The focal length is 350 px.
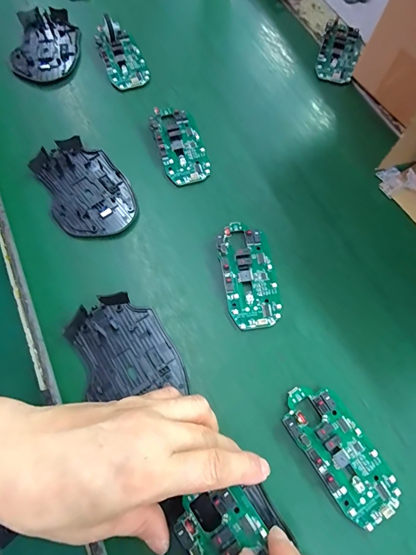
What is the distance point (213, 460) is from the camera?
7.42 inches

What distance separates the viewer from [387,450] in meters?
0.252

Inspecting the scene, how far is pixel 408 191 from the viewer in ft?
1.090

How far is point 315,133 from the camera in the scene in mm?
373

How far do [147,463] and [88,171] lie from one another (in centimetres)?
27.4

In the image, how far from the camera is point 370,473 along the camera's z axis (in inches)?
9.69

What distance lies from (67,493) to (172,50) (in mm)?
439

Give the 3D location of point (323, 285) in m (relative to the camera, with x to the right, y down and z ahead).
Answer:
(0.102, 0.007, 0.306)

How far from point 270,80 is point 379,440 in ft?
1.249

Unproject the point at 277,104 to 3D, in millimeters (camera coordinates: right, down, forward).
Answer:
(78, -195, 390)

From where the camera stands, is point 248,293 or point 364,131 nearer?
point 248,293

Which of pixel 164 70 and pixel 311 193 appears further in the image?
pixel 164 70

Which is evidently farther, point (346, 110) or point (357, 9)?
point (357, 9)

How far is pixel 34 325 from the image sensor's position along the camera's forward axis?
0.949 feet

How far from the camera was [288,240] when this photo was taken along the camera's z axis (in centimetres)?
32.0

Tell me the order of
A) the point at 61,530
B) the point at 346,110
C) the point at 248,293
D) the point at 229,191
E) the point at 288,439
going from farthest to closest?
the point at 346,110 → the point at 229,191 → the point at 248,293 → the point at 288,439 → the point at 61,530

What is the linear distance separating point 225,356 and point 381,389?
12.5cm

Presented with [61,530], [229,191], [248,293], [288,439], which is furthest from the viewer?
[229,191]

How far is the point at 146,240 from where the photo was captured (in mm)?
317

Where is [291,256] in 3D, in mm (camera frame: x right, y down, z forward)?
(76, -19, 314)

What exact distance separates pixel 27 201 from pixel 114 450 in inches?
9.83

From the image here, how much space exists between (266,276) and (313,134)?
18.0cm

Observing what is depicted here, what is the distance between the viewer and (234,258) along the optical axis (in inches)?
11.95
